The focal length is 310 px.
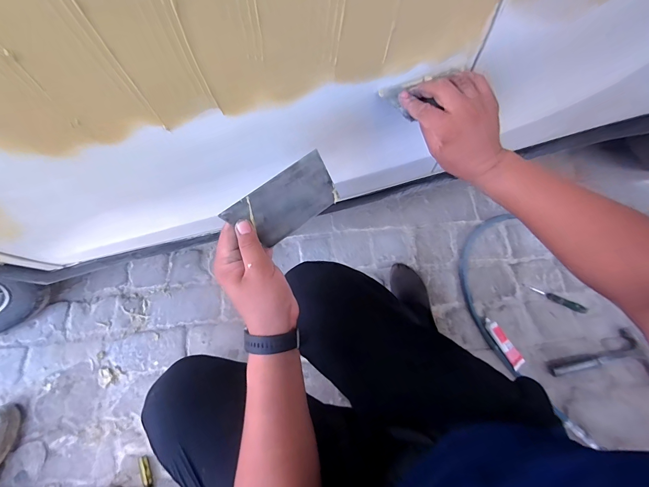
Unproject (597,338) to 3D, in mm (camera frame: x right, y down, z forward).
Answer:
(759, 262, 859)

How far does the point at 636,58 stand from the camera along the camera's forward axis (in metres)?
0.978

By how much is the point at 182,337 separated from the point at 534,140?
1.735 m

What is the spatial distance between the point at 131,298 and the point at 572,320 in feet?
4.381

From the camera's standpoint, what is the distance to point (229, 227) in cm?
35.7

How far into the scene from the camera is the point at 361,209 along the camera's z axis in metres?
1.056

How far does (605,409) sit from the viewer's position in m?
0.783

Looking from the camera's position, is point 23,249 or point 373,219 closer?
point 23,249

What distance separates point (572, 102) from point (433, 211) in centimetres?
82.9

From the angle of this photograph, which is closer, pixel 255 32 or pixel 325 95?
pixel 255 32

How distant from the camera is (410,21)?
37.6 centimetres

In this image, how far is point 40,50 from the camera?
0.316m

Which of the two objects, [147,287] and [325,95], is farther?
[147,287]

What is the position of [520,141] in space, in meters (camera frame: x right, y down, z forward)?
(0.975, -0.507, 1.541)

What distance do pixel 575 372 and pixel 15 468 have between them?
152.2cm

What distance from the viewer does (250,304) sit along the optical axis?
13.22 inches

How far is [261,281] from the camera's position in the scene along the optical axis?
0.331 m

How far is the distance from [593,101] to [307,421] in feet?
5.063

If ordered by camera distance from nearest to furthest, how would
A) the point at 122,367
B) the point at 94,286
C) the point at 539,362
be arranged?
the point at 539,362 < the point at 122,367 < the point at 94,286

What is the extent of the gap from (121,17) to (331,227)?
779mm

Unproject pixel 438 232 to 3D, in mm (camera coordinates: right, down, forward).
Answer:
(371, -37, 1006)

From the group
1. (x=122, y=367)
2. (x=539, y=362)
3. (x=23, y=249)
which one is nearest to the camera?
(x=23, y=249)

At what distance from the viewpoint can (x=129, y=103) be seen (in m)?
0.386
